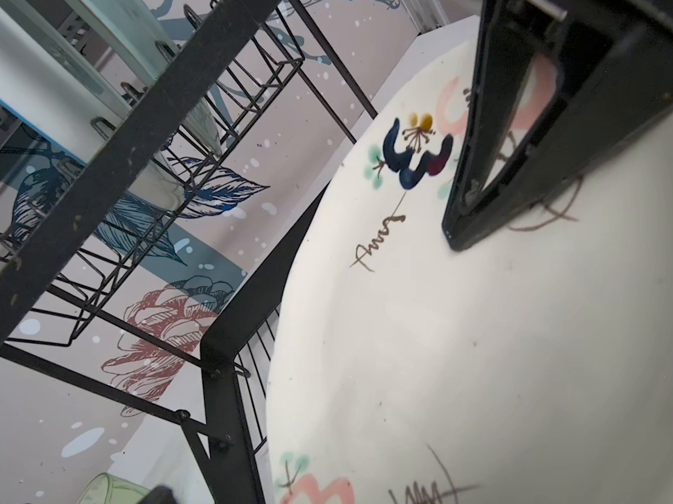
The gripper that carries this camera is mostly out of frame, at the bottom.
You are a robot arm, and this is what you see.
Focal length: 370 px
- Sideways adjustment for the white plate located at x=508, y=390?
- Right 4.3 cm.
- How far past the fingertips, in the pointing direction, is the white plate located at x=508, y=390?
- About 1.7 cm.
